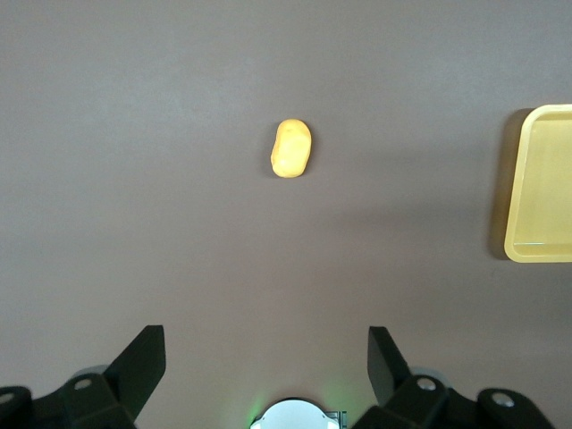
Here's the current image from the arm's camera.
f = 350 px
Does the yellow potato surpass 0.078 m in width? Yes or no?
no
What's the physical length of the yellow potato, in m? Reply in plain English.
Judging from the image, the yellow potato is about 0.094 m long.
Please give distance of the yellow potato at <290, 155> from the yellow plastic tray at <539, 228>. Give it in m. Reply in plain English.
The distance of the yellow potato at <290, 155> from the yellow plastic tray at <539, 228> is about 0.449 m.
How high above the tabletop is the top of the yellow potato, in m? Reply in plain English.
Measured up from the tabletop, the highest point of the yellow potato is at 0.044 m.
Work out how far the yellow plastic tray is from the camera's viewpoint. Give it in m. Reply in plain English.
From where the picture was taken, the yellow plastic tray is about 0.592 m away.
